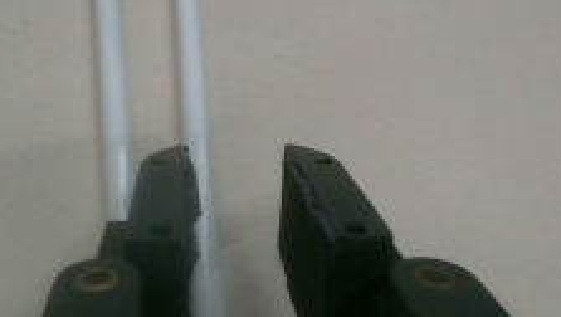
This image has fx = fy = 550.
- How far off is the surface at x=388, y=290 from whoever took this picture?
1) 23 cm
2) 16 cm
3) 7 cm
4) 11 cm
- 3
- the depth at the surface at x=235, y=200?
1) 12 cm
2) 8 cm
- 1
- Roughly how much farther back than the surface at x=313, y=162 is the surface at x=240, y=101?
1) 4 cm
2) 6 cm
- 1
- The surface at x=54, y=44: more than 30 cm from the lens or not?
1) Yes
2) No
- 2
